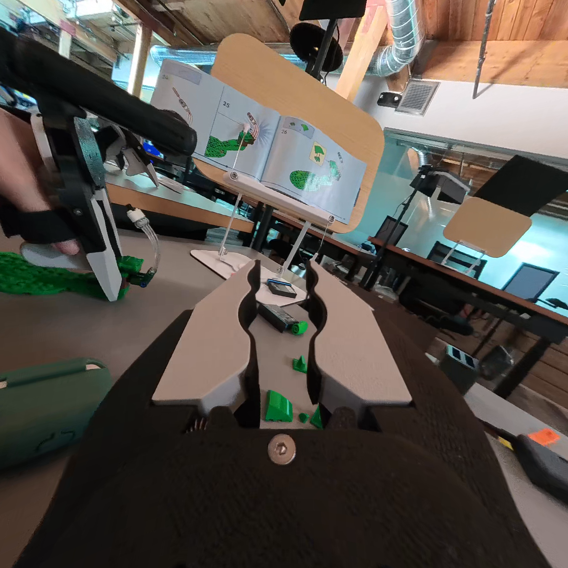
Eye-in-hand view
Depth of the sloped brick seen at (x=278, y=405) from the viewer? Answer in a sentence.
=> The distance between the lens and the sloped brick seen at (x=278, y=405) is 19.5 cm.
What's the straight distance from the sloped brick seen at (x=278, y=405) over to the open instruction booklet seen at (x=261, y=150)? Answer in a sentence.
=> A string stretched from the sloped brick seen at (x=278, y=405) to the open instruction booklet seen at (x=261, y=150) would measure 38.9 cm.
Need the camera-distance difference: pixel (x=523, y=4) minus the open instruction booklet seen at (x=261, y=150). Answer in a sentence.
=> With the open instruction booklet seen at (x=261, y=150) set to zero depth, pixel (x=523, y=4) sits at 191.4 cm.
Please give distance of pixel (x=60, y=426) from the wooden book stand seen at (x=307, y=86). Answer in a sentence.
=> The distance from pixel (x=60, y=426) to the wooden book stand seen at (x=307, y=86) is 54.0 cm.
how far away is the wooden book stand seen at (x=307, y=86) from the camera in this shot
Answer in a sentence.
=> Relative to the camera, the wooden book stand seen at (x=307, y=86) sits at a depth of 42.1 cm.
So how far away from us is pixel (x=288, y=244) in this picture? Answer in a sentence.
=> The scene depth at pixel (x=288, y=244) is 264.5 cm.
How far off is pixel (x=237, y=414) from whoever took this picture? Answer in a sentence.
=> Looking through the camera, pixel (x=237, y=414) is about 18.2 cm away.
